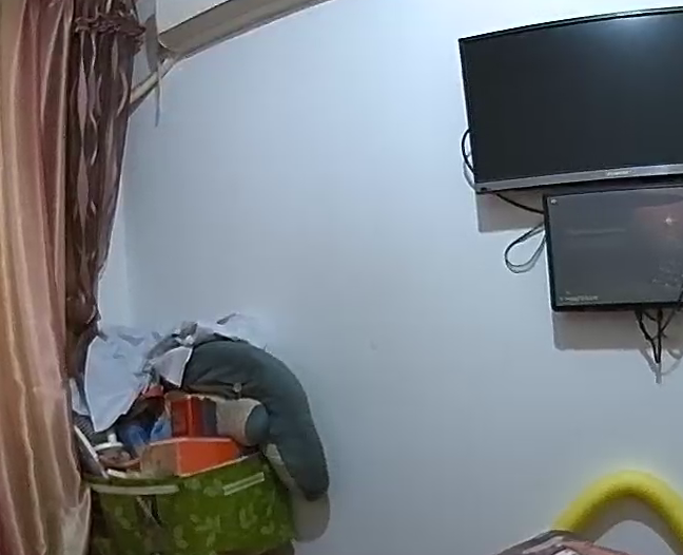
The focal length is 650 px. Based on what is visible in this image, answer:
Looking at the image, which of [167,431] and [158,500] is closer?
[158,500]

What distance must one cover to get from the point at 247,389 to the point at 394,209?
0.68 metres

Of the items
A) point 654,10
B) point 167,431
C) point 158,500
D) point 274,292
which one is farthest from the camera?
point 274,292

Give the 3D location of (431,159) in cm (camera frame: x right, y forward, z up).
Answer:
(24.8, 181.9, 33.9)

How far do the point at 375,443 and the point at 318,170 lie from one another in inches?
33.55

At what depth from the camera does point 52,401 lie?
72.31 inches

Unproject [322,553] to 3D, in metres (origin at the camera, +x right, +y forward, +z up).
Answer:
(-0.069, 1.941, -0.873)

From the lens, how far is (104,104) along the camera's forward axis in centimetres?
233.7

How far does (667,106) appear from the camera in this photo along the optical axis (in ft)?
4.67

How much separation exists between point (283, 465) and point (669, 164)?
1.36 metres

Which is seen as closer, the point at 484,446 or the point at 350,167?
the point at 484,446

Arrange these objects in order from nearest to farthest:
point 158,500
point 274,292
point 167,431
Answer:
point 158,500 < point 167,431 < point 274,292

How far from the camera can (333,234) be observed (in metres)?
1.97

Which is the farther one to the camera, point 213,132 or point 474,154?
point 213,132

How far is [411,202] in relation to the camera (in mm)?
1846

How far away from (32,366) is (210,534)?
75.8 centimetres

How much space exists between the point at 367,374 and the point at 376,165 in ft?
2.03

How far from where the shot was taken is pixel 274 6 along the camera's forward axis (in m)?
2.11

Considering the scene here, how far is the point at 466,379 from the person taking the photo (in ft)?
5.69

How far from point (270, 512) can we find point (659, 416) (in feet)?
3.79

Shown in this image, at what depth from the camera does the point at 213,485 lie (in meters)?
1.68

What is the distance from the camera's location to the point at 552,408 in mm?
1605

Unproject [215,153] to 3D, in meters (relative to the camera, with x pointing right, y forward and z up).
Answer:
(-0.439, 2.244, 0.447)
